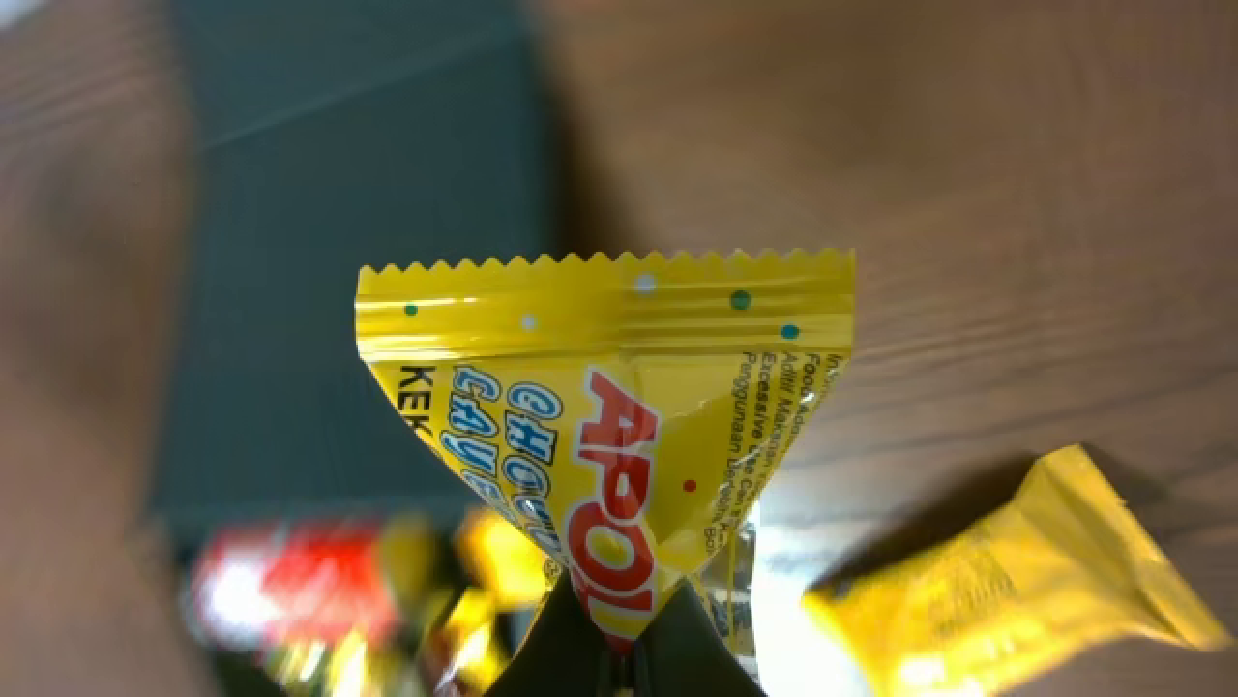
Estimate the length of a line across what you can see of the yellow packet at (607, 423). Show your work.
Actual span ≈ 4.2 cm
Edge pixels: (604, 256), (611, 642)
Span in the image = √((611 - 604)² + (642 - 256)²) = 386 px
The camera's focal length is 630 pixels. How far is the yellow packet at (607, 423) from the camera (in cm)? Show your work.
Distance = focal length × actual span / span in the image = 630 × 4.2 / 386 = 6.9 cm
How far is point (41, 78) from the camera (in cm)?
31.4
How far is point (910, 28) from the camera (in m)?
0.195
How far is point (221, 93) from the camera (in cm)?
28.2
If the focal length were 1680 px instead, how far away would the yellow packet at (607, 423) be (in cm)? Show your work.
Distance = focal length × actual span / span in the image = 1680 × 4.2 / 386 = 18.3 cm
